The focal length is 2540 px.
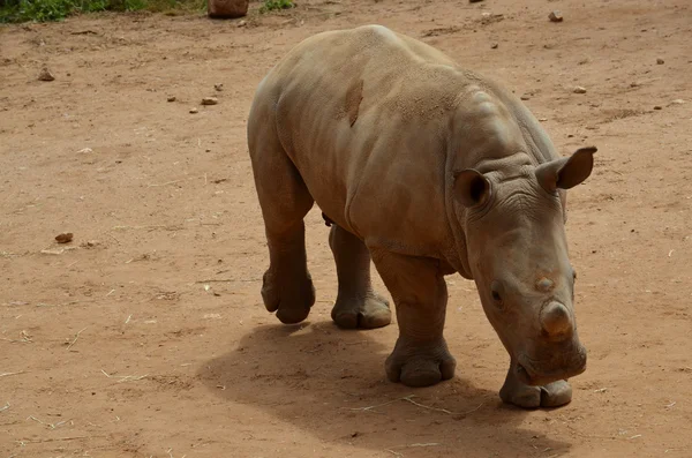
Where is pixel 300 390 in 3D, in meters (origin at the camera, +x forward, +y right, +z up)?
(13.45, -0.24, -0.85)

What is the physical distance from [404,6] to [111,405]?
72.9 ft

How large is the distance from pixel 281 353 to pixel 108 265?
410cm

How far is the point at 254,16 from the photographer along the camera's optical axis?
3606cm

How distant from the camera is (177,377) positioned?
14.2m

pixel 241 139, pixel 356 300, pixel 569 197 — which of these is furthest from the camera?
pixel 241 139

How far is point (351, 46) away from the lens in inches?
544

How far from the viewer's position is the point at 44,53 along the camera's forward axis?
1336 inches

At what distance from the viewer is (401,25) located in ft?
108

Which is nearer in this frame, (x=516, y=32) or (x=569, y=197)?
(x=569, y=197)

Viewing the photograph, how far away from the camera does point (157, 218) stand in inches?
819

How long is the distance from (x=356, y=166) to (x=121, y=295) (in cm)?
491

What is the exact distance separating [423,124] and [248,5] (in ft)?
83.4

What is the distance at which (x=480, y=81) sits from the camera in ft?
39.7

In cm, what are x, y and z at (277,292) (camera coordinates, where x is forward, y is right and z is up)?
(1544, -42, -39)

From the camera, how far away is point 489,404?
489 inches

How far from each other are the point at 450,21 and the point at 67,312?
1657cm

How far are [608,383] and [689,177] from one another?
22.7ft

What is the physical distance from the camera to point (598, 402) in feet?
39.8

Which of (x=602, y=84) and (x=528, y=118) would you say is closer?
(x=528, y=118)

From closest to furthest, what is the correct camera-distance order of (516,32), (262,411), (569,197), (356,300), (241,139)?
(262,411) → (356,300) → (569,197) → (241,139) → (516,32)

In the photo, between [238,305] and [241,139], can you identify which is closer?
[238,305]

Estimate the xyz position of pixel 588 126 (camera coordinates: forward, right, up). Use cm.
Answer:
(2284, 218, 92)
